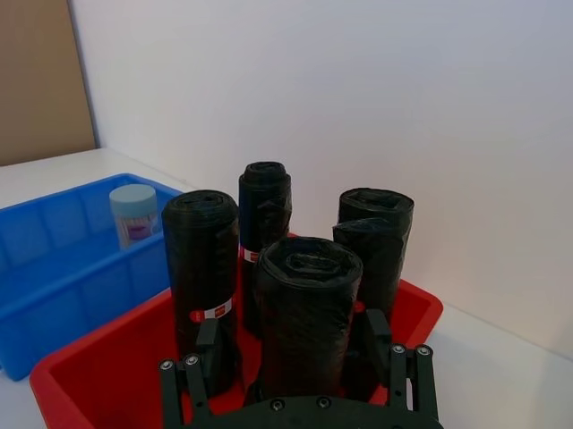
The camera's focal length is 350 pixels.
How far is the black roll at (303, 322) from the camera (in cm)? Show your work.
Actual size ≈ 4.4 cm
Opposite edges: (259, 319), (350, 326)
Size in the image = √((350 − 259)² + (326 − 319)²) = 91 px
Distance from the camera = focal length × actual size ÷ size in the image = 350 × 4.4 ÷ 91 = 16.9 cm
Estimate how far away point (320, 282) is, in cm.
15.3
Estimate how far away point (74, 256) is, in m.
0.421
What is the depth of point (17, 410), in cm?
25.7
